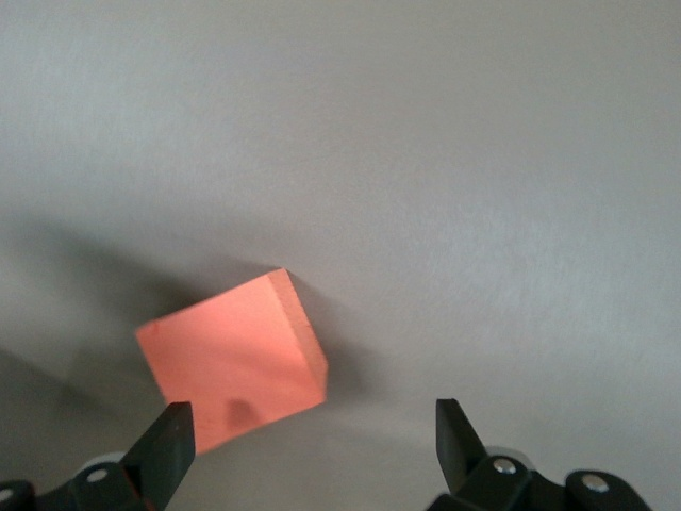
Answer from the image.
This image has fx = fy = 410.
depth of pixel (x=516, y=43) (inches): 9.0
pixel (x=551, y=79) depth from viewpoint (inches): 9.0
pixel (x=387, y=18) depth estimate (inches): 9.0
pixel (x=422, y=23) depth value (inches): 9.0
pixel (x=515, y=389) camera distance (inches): 9.1
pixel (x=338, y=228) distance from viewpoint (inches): 9.0
